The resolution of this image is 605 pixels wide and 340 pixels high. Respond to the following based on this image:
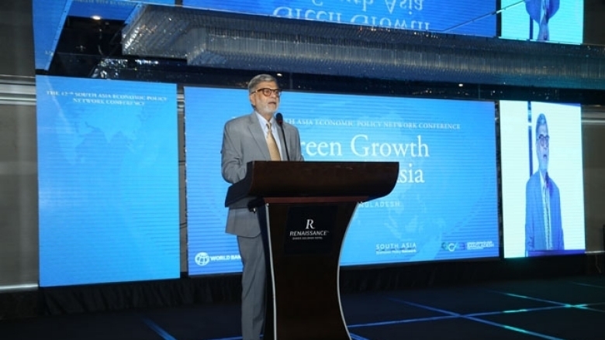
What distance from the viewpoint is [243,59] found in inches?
188

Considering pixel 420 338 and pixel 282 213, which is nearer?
pixel 282 213

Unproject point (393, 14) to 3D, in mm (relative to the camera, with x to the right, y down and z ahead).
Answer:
(813, -1390, 5383)

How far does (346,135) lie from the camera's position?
5387 millimetres

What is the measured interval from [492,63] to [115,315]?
12.7 ft

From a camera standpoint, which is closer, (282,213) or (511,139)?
(282,213)

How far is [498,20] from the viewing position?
224 inches

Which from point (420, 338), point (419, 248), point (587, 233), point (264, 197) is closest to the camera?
point (264, 197)

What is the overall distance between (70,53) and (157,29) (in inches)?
32.3

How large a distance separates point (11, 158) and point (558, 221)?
16.8 ft

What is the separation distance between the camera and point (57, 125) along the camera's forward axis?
4551mm

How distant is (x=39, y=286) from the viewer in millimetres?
4539

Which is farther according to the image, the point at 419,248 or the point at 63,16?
the point at 419,248

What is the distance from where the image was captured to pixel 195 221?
4914mm

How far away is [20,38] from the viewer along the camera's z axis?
4.77 metres

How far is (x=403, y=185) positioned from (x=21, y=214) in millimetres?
3237

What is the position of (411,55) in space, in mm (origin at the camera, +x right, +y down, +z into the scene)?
(938, -988, 5195)

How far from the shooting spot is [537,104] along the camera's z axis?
6141 mm

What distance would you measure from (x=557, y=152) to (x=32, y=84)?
16.3 feet

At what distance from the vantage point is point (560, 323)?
378 cm

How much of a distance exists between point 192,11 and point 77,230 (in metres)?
1.89

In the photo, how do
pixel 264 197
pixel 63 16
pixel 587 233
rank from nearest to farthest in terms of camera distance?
pixel 264 197
pixel 63 16
pixel 587 233

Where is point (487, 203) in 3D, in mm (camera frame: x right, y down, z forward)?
(1804, 325, 5887)
